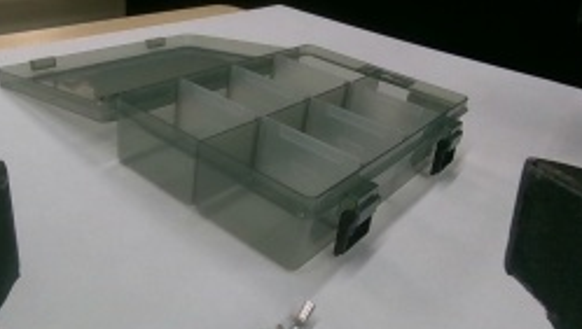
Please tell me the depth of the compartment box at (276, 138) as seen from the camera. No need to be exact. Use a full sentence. In camera coordinates, the compartment box at (276, 138) has a depth of 10 inches.
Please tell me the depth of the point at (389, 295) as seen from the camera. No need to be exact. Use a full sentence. In camera coordinates, the point at (389, 295) has a depth of 9 inches.
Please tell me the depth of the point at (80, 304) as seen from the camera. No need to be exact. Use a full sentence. In camera coordinates, the point at (80, 304) has a depth of 7 inches.
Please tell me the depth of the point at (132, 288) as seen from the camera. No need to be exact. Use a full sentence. In camera coordinates, the point at (132, 288) has a depth of 8 inches.
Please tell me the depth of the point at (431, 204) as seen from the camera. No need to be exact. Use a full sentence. In camera coordinates, the point at (431, 204) has a depth of 12 inches.
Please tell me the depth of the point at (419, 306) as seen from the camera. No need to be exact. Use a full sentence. In camera coordinates, the point at (419, 306) has a depth of 9 inches.
